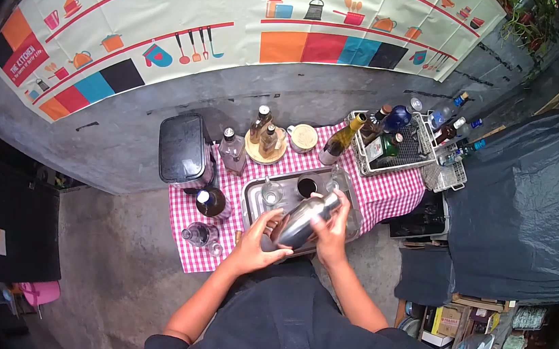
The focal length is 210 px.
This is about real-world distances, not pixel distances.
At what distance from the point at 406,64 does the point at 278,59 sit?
0.417m

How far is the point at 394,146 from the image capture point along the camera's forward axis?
2.033 feet

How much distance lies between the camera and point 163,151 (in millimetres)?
516

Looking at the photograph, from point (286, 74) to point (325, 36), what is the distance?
16.4 centimetres

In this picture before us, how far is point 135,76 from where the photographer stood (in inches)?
15.62

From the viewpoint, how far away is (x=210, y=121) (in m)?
0.685

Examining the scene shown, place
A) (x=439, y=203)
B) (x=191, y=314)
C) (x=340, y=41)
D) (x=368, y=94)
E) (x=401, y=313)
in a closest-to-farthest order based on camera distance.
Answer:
(x=191, y=314), (x=340, y=41), (x=368, y=94), (x=439, y=203), (x=401, y=313)

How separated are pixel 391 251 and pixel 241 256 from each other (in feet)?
5.038

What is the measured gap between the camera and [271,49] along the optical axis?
17.34 inches

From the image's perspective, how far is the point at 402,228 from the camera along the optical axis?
1.208 meters

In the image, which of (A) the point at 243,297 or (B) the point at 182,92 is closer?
(A) the point at 243,297

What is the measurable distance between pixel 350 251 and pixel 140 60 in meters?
1.574

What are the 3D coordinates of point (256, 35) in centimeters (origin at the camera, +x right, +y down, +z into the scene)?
(-5.4, -31.1, 39.4)

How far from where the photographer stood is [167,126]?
53.6 cm

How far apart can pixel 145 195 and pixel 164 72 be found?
1.266 meters

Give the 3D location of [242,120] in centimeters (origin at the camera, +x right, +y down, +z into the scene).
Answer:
(-13.6, -19.7, 74.7)

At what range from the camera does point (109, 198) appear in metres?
1.313

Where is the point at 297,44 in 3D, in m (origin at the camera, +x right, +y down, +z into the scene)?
(0.041, -0.313, 0.432)

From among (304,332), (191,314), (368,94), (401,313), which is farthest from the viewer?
(401,313)

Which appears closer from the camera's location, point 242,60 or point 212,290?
point 212,290

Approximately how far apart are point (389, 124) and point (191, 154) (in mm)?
720

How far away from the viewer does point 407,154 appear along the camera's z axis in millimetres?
836

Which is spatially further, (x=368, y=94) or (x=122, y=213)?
(x=122, y=213)
